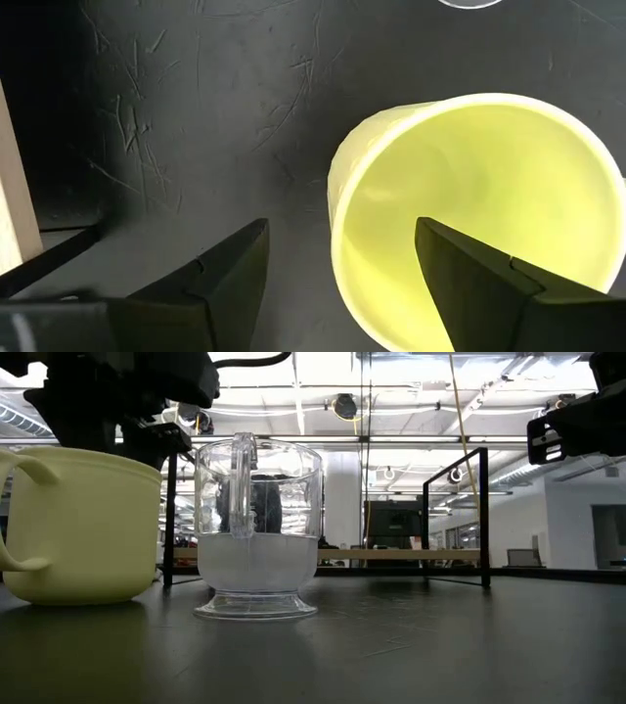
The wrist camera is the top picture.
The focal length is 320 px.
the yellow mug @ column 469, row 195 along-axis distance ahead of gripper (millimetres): 60
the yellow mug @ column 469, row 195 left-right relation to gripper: right
